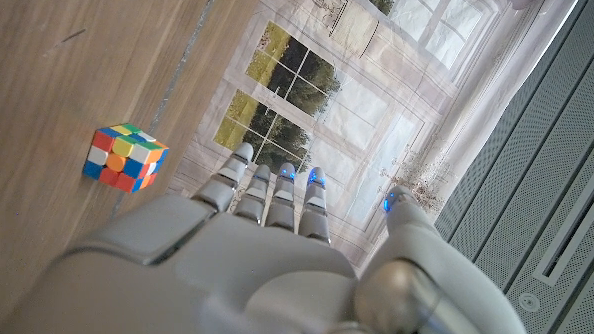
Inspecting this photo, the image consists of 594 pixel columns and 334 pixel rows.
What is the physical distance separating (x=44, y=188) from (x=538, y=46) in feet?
3.990

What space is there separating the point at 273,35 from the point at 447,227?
1.601m

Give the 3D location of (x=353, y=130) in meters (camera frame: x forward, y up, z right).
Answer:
(0.692, 0.105, 0.178)

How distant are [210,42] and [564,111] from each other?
182.2cm

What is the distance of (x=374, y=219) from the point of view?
29.65 inches

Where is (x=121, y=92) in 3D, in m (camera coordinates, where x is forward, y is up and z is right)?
(0.267, 0.079, -0.201)

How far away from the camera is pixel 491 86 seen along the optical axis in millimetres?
723

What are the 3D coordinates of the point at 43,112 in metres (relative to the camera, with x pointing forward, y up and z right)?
(0.190, 0.040, -0.205)

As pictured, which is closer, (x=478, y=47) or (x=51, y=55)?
(x=51, y=55)

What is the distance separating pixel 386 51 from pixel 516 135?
1.341 meters

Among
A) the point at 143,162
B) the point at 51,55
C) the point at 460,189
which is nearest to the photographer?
the point at 51,55

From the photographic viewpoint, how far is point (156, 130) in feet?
1.310

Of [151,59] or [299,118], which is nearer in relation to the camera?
[151,59]

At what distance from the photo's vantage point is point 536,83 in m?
1.409

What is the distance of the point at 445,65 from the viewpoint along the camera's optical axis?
0.697 meters

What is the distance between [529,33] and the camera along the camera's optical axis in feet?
2.286

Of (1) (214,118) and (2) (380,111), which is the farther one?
(2) (380,111)

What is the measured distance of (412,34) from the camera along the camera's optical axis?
0.667m

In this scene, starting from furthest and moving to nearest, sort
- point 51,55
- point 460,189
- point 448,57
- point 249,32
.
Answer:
point 460,189 → point 448,57 → point 249,32 → point 51,55

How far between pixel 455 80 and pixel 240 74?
2.229ft

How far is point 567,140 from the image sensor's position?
1.117 meters

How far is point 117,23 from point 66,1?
51mm

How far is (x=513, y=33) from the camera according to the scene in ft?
2.277
